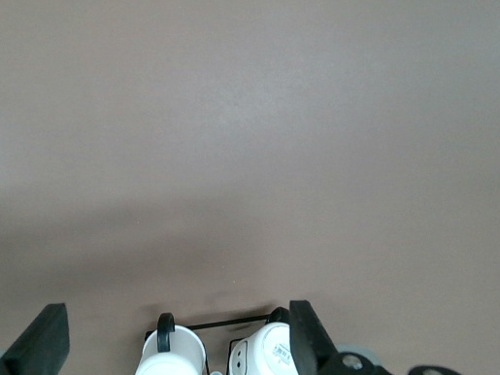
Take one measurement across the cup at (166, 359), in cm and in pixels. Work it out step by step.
True size ≈ 8.6 cm
Endpoints: (142, 356), (204, 365)
Size in the image = √((204 − 142)² + (365 − 356)²) = 63 px
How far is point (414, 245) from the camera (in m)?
0.604
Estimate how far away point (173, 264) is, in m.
0.608
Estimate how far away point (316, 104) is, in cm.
58.7
